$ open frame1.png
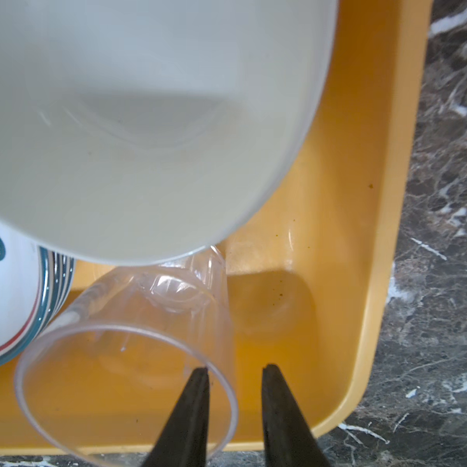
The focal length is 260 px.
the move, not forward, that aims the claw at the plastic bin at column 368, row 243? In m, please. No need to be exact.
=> Right: 0.05 m, then up: 0.04 m.
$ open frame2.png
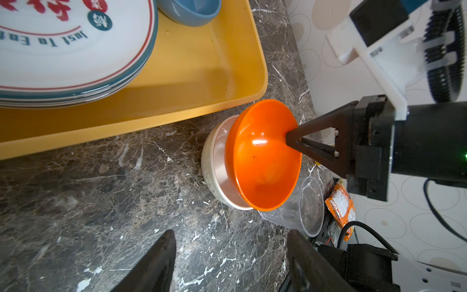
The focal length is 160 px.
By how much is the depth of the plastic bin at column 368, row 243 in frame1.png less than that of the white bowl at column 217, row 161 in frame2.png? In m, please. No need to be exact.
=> 0.08 m.
